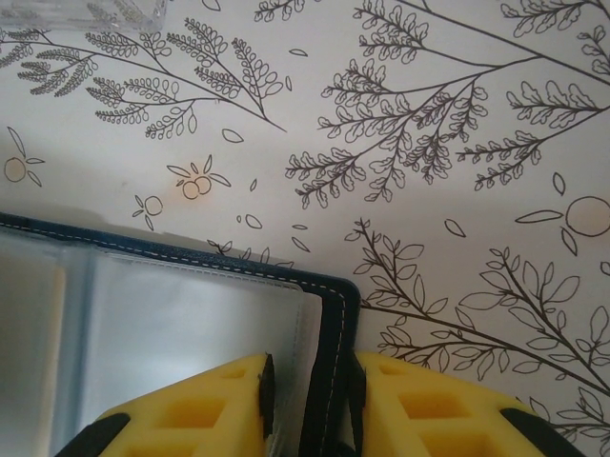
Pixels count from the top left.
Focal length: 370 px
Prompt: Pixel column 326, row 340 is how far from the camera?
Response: 9.2 cm

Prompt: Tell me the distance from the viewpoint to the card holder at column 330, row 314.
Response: 9.2 cm

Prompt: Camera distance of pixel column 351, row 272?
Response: 9.3 cm

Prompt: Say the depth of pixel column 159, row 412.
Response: 6.6 cm

